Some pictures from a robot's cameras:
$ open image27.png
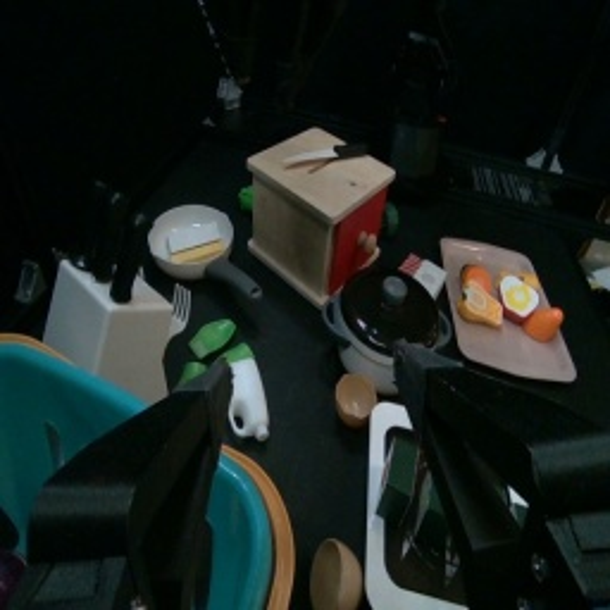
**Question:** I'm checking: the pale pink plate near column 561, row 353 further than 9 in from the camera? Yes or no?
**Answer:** yes

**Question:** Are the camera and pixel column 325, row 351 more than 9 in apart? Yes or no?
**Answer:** yes

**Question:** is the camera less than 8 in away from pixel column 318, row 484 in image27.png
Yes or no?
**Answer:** no

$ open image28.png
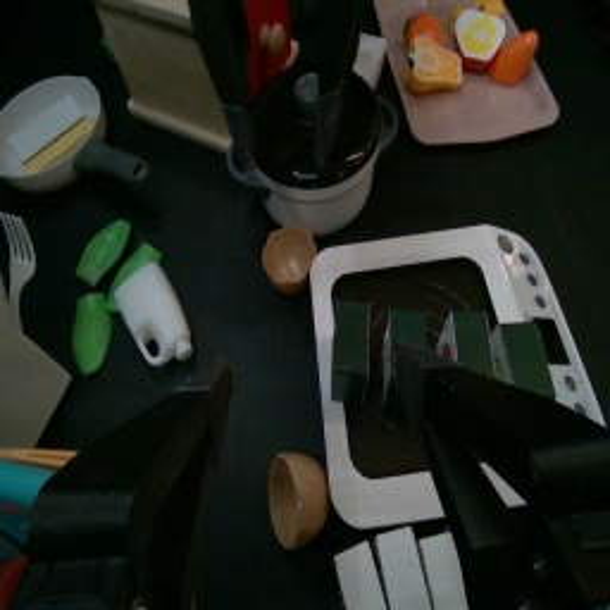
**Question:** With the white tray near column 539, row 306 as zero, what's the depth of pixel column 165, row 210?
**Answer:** 3.2 in

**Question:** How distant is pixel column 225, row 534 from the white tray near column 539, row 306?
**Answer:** 9.8 in

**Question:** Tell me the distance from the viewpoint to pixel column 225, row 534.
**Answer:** 9.5 in

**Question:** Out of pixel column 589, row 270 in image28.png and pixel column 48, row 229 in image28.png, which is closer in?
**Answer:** pixel column 589, row 270 in image28.png

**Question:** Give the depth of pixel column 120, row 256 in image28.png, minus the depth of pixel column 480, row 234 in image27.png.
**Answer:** -11.6 in

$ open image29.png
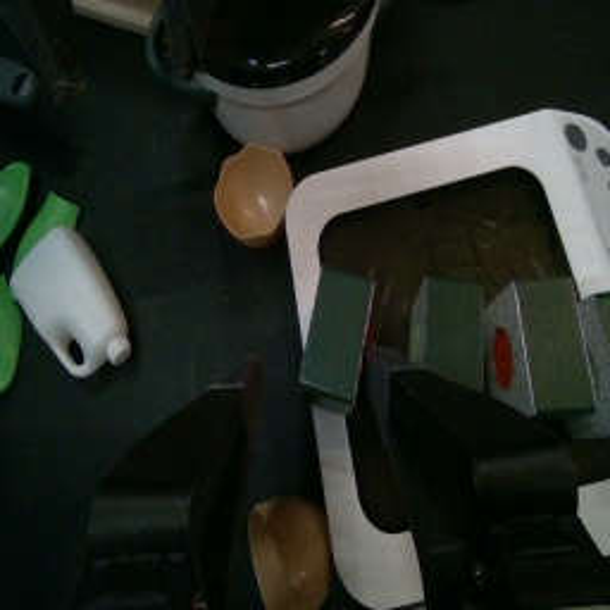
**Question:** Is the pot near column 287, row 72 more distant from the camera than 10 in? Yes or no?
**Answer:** no

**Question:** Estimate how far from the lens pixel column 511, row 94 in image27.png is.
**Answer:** 29.2 in

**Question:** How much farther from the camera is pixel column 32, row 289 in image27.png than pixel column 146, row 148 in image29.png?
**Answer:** 7.8 in

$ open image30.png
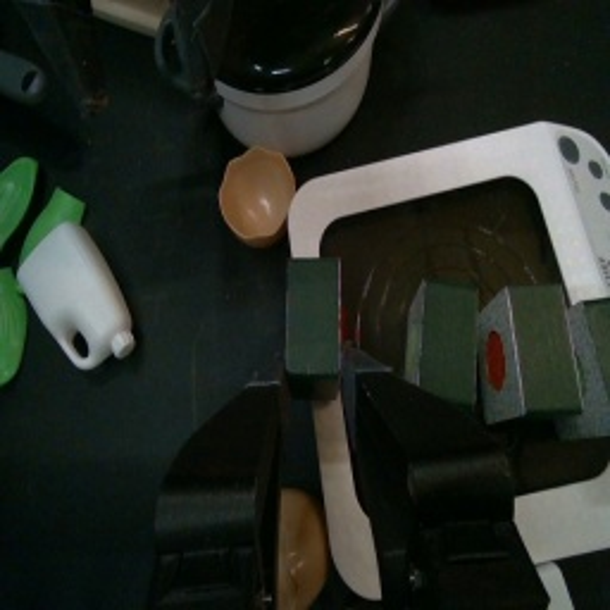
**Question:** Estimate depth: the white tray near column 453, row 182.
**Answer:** 7.5 in

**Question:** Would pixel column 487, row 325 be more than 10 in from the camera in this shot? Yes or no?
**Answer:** no

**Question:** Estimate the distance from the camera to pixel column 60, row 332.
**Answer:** 7.9 in

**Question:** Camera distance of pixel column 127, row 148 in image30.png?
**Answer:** 9.6 in

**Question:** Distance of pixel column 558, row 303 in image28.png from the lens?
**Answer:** 10.4 in

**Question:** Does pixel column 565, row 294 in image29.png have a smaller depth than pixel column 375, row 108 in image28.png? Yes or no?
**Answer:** yes

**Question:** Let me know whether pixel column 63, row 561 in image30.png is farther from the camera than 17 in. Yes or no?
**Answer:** no

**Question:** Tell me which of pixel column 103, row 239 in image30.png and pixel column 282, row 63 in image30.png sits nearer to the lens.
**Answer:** pixel column 282, row 63 in image30.png

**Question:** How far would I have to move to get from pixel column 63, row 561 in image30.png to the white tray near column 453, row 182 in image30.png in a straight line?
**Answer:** 9.9 in

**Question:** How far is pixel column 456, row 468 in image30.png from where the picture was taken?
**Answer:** 2.8 in

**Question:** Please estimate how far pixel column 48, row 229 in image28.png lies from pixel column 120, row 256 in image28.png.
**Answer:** 3.4 in

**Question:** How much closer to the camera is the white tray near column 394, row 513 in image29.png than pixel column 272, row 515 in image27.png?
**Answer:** 1.9 in

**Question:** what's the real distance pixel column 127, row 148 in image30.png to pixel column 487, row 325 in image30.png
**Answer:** 9.0 in

